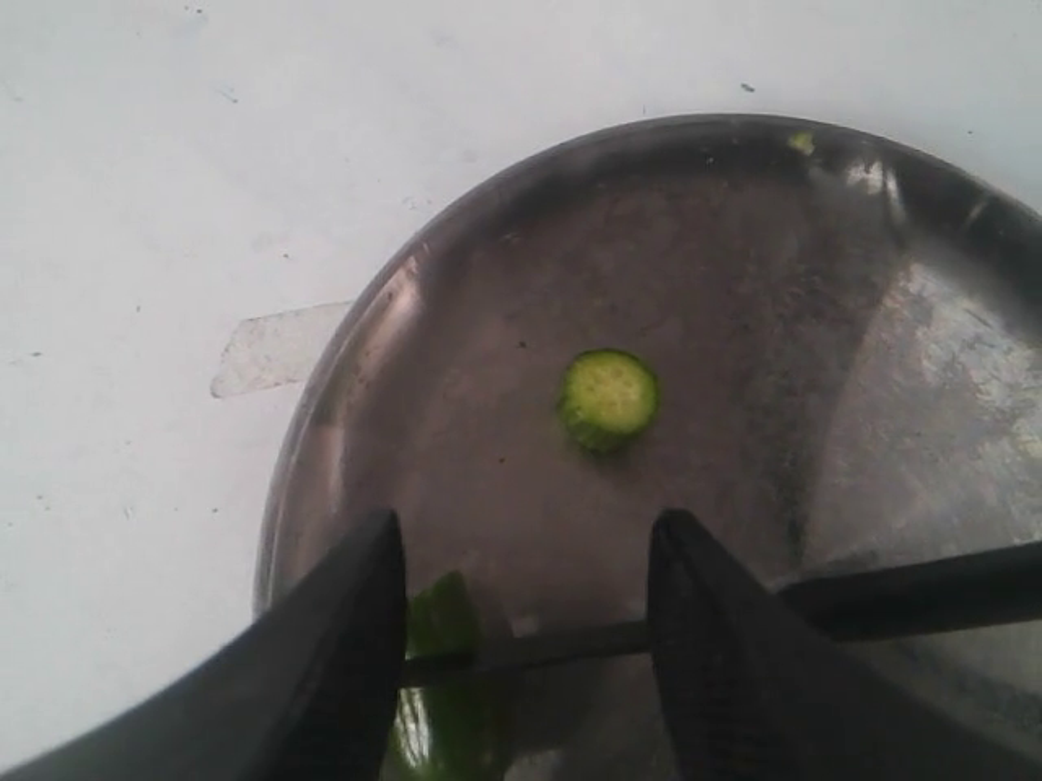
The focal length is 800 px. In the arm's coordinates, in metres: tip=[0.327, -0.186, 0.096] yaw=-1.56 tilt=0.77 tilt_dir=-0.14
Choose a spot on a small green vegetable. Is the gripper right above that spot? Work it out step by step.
Small green vegetable: at (442, 615)
Going straight down, the gripper lands at: (482, 614)
Offset right in the image ≈ -0.009 m
Offset up in the image ≈ -0.001 m
Image right, in the arm's axes = (cos(yaw), sin(yaw)) = (cos(-1.56), sin(-1.56)) = (0.011, -1.000)
Image up, in the arm's axes = (-sin(yaw), cos(yaw)) = (1.000, 0.011)
Move = offset right × image right + offset up × image up = -0.009 × (0.011, -1.000) + (-0.001) × (1.000, 0.011) = (-0.001, 0.009) m
Goal = tip + move = (0.327, -0.186) + (-0.001, 0.009) = (0.326, -0.177) m
Length of the move = √((-0.001)² + 0.009²) = 0.009 m
Lined up (within 0.02 m)? 0.009 < 0.02, so yes
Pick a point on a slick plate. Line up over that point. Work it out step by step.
Slick plate: at (326, 472)
Going straight down, the gripper lands at: (482, 614)
Offset right in the image ≈ -0.038 m
Offset up in the image ≈ 0.031 m
Image right, in the arm's axes = (cos(yaw), sin(yaw)) = (cos(-1.56), sin(-1.56)) = (0.011, -1.000)
Image up, in the arm's axes = (-sin(yaw), cos(yaw)) = (1.000, 0.011)
Move = offset right × image right + offset up × image up = -0.038 × (0.011, -1.000) + 0.031 × (1.000, 0.011) = (0.031, 0.038) m
Goal = tip + move = (0.327, -0.186) + (0.031, 0.038) = (0.358, -0.148) m
Length of the move = √(0.031² + 0.038²) = 0.049 m
Lined up already (within 0.02 m)? 0.049 ≥ 0.02, so no
